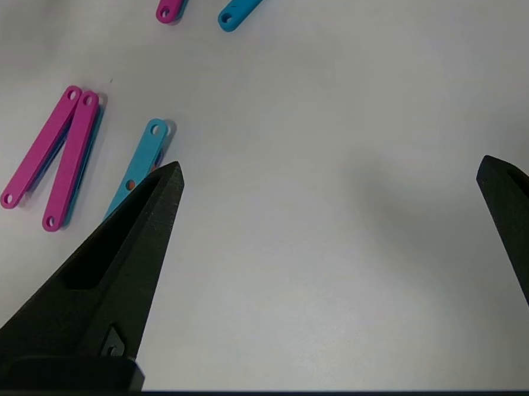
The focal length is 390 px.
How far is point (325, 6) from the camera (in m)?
0.312
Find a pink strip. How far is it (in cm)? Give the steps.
Pixel: (59, 119)
Edges: (5, 208), (79, 88)
Apparent size = √((79 - 5)² + (208 - 88)²) = 141 px
Physical size ≈ 12.8 cm
Depth = focal length · physical size / apparent size = 390 · 12.8 / 141 = 35.4 cm
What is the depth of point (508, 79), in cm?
26.4
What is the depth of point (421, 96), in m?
0.278
